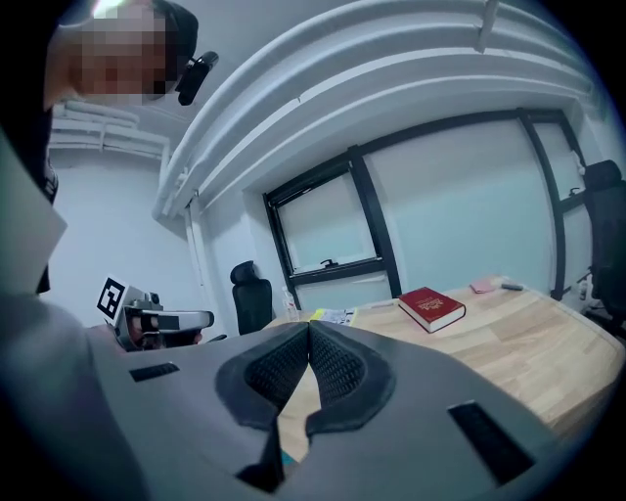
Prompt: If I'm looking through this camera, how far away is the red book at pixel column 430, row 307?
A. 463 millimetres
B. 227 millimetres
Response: A

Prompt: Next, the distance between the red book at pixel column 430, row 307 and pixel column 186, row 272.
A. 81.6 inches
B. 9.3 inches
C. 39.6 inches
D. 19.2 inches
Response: A

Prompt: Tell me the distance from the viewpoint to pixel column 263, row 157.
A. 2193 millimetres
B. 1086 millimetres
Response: B

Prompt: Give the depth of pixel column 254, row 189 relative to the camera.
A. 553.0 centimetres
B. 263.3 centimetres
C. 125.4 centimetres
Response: C

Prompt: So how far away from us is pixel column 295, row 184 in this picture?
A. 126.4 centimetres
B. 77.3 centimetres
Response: A

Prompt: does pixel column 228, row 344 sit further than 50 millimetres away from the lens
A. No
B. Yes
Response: B

